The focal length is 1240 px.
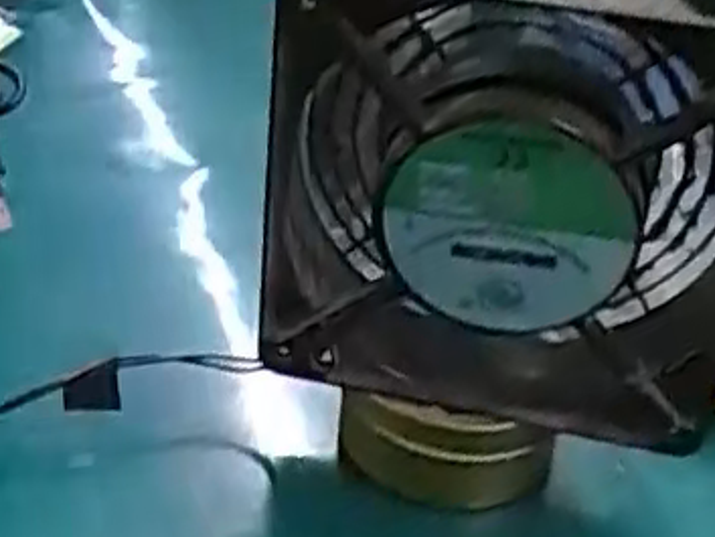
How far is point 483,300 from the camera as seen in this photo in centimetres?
32.1

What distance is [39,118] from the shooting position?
1.692 feet

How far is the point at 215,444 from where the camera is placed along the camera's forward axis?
0.380 m

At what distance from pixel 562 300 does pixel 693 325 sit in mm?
42

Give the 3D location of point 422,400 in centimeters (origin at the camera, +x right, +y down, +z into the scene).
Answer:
(1.7, 3.6, 34.2)

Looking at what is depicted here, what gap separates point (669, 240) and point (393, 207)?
85 mm

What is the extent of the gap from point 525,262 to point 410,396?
0.179ft

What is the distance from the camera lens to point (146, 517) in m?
0.348

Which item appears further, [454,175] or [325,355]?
[325,355]

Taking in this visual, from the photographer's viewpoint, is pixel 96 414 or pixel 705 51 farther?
pixel 96 414

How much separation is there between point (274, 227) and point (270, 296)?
0.021 meters

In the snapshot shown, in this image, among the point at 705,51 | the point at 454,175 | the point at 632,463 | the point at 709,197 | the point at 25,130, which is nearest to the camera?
the point at 705,51

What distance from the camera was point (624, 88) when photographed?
0.321m

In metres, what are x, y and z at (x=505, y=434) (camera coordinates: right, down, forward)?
(0.040, 0.045, 0.346)

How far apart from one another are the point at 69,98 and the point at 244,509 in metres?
0.253

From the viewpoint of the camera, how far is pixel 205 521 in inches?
13.94

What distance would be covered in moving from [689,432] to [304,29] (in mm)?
146

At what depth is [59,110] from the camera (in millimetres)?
538

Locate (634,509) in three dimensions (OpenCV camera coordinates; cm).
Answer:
(8.0, 7.0, 37.1)

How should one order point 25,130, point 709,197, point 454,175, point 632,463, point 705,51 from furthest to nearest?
point 25,130
point 632,463
point 709,197
point 454,175
point 705,51

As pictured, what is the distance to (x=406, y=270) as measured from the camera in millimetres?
321

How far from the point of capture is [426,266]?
1.047 feet

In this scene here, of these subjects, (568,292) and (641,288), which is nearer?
(568,292)
